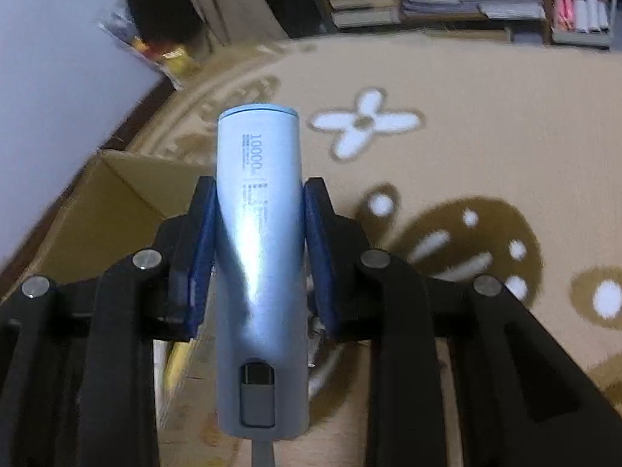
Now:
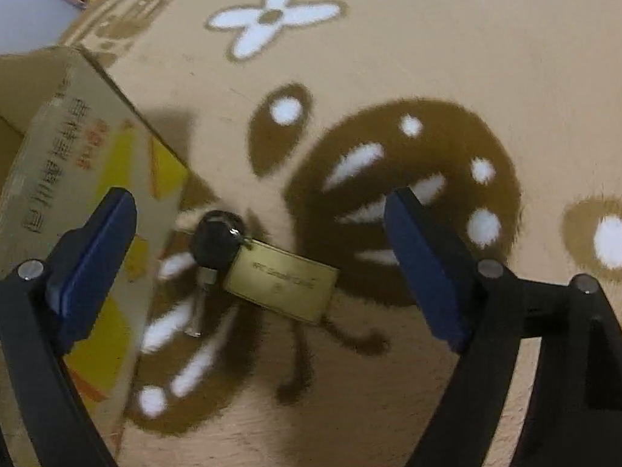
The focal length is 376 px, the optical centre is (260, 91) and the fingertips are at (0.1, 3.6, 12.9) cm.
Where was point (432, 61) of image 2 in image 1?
[488, 165]
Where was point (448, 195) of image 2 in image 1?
[492, 267]
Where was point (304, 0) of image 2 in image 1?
[390, 108]
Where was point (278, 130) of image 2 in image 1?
[375, 220]
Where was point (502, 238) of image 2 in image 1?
[527, 297]
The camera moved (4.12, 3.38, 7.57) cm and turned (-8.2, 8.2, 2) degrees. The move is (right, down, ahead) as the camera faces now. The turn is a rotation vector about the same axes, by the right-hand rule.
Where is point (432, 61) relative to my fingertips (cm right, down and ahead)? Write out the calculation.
Same point in image 1: (488, 165)
Lens distortion: too large to triangulate
Estimated depth ≈ 21.5 cm
Right of the camera ≈ 10.7 cm
Down from the camera ≈ -1.9 cm
Offset = (right, down, depth) - fingertips = (10.7, -1.9, 21.5) - (0.1, 3.6, 12.9) = (10.6, -5.5, 8.6) cm
Between the fingers? no
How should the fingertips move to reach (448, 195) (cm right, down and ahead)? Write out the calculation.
Same point in image 1: (492, 267)
Lens distortion: too large to triangulate
Estimated depth ≈ 16.2 cm
Right of the camera ≈ 9.2 cm
Down from the camera ≈ 5.1 cm
Offset = (right, down, depth) - fingertips = (9.2, 5.1, 16.2) - (0.1, 3.6, 12.9) = (9.1, 1.5, 3.3) cm
Between the fingers? no
